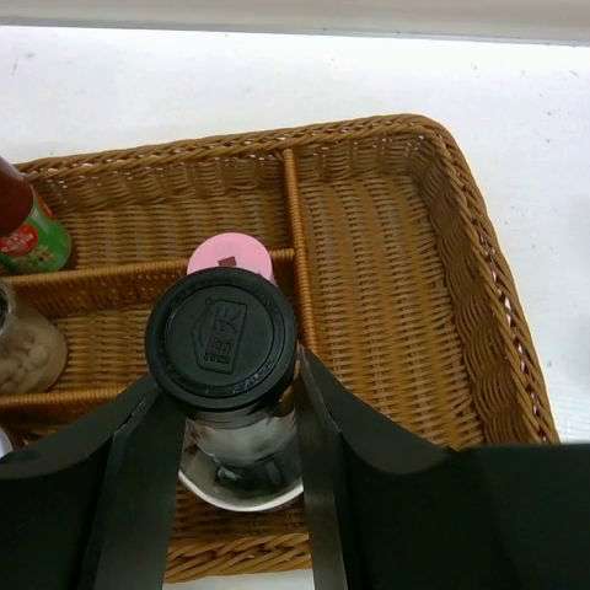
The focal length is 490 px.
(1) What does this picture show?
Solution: A gripper is around a black-lidded container above a divided woven basket holding a few other containers.
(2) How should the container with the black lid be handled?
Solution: Grip it firmly but gently around its sides and keep it upright as you lift it clear of the basket.
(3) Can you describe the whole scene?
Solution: A brown woven basket with several compartments sits on a white surface. A dark gripper reaches in around a clear container with a black lid, and an item with a pink top stands just behind it. More containers are on the left, while the large compartment on the right is empty.
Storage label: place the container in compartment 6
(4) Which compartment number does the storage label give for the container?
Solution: Compartment 6
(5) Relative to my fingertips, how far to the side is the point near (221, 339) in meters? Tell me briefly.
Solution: About 0.003 m to the left, I think.
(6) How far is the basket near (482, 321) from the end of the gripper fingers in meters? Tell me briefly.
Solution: Looks like 0.223 m.
